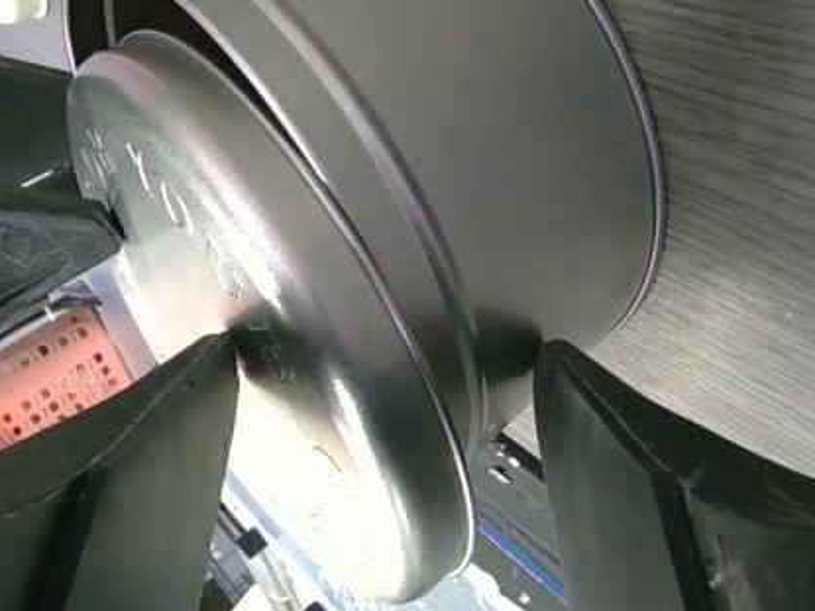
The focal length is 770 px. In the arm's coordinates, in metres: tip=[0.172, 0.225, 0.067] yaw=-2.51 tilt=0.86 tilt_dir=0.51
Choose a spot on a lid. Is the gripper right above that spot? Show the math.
Lid: at (342, 446)
Spot straight below the gripper: (384, 352)
Error right in the picture ≈ 0.013 m (as if seen from straight overhead; perspective puts the point's pixel left of the landing spot)
Error up in the picture ≈ 0.004 m
Picture right, in the arm's axes = (cos(yaw), sin(yaw)) = (cos(-2.51), sin(-2.51)) = (-0.807, -0.590)
Picture up, in the arm's axes = (-sin(yaw), cos(yaw)) = (0.590, -0.807)
Move = error right · picture right + error up · picture up = 0.013 · (-0.807, -0.590) + 0.004 · (0.590, -0.807) = (-0.008, -0.011) m
New position = tip + move = (0.172, 0.225) + (-0.008, -0.011) = (0.164, 0.214) m
Distance to move = √((-0.008)² + (-0.011)²) = 0.014 m
Lined up (within 0.02 m)? 0.014 < 0.02, so yes
